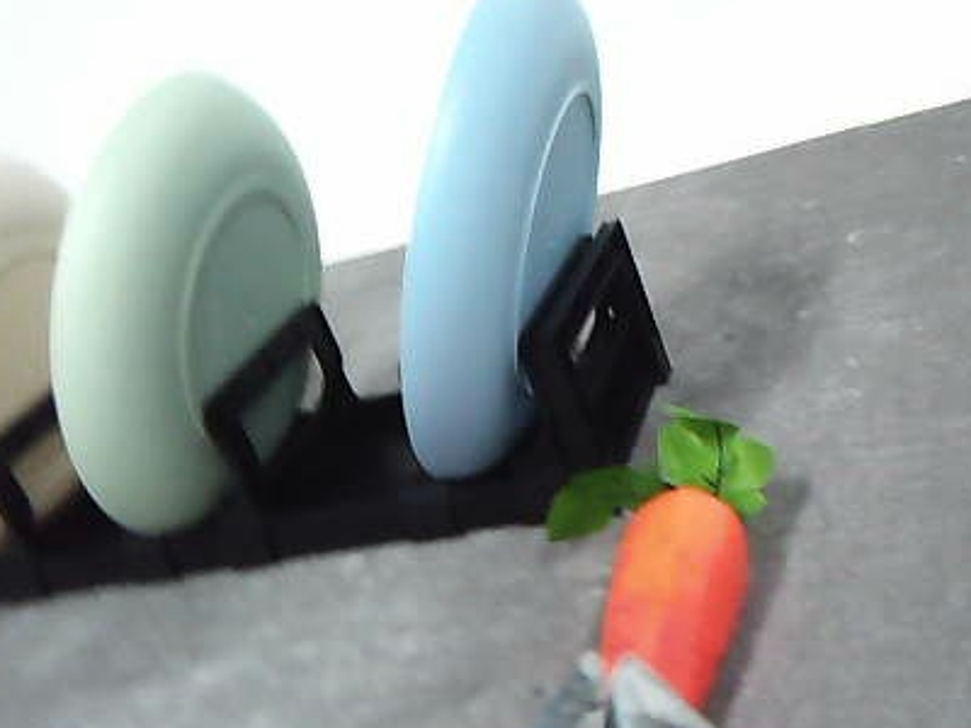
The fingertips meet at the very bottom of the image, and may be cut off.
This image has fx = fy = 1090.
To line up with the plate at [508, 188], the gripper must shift left.
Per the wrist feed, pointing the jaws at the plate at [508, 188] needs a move up.
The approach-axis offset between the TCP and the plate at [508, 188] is 24.9 centimeters.
